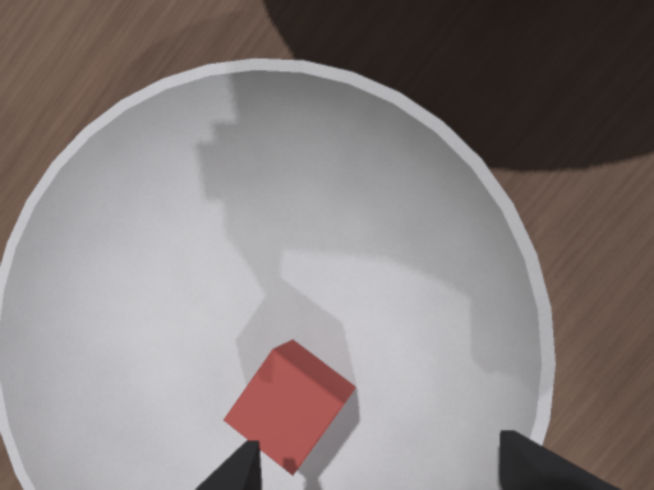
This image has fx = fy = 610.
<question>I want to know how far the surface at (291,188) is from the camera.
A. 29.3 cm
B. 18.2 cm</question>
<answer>B</answer>
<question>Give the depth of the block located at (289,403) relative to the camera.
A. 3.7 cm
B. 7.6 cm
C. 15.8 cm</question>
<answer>C</answer>
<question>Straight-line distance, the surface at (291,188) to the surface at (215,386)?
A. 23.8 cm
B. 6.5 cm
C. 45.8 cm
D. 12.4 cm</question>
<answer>B</answer>
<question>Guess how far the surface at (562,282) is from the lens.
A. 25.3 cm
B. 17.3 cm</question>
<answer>B</answer>
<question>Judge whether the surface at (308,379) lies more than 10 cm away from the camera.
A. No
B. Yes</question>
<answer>B</answer>
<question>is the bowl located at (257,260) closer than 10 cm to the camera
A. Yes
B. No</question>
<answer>B</answer>
